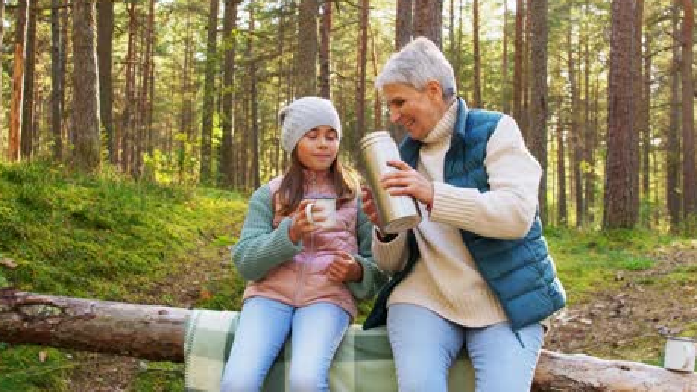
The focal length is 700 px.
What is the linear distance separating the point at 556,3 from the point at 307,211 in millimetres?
27996

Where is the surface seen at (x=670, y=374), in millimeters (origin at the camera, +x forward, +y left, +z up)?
(3044, -1418, -786)

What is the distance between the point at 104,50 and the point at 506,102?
19.1 meters

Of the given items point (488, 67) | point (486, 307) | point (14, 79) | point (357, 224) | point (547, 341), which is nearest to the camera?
point (486, 307)

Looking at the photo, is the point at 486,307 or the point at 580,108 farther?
the point at 580,108

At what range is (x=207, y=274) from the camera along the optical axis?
6.66 meters

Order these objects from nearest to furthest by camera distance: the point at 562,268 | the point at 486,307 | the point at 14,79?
the point at 486,307 → the point at 562,268 → the point at 14,79

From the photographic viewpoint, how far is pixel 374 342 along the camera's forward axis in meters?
3.33

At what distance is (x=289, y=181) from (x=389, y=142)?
997mm

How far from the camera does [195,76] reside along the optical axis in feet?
112

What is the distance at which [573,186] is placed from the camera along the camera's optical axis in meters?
46.5

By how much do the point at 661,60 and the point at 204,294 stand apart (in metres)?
30.4

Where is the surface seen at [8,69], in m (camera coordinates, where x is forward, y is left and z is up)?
(20.61, 9.67, 3.62)

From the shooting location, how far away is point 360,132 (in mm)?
23193

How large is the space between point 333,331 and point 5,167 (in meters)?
4.87

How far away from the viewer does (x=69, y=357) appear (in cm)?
479

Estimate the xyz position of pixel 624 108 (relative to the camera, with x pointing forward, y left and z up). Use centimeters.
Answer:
(1149, -462, 146)

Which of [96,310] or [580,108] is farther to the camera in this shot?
[580,108]

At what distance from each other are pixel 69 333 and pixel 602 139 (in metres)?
35.9

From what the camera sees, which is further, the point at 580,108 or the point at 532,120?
the point at 580,108

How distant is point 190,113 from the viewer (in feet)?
123

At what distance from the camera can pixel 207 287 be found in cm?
620

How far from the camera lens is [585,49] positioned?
1280 inches
